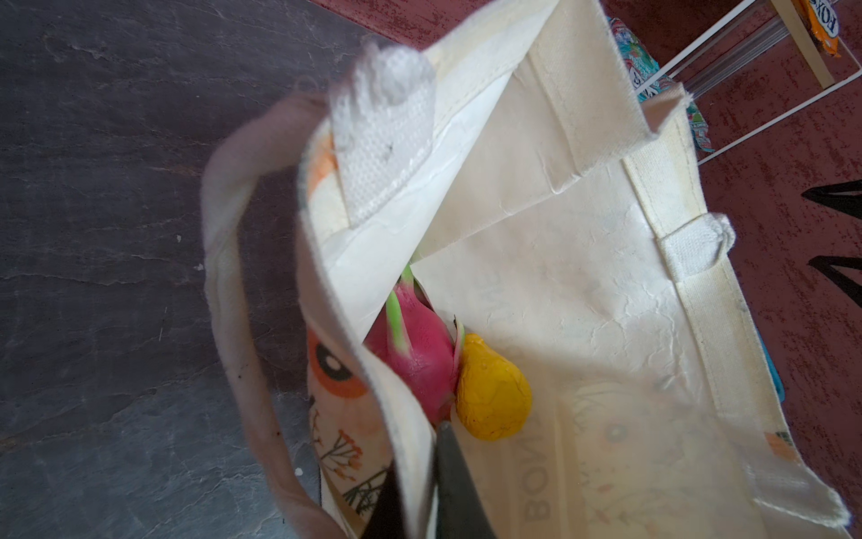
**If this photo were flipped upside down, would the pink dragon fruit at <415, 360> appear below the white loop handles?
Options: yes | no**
no

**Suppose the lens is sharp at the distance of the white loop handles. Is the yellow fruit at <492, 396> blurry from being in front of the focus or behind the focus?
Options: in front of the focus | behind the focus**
behind the focus

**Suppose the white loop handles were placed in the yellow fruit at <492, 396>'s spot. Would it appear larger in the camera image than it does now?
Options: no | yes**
no

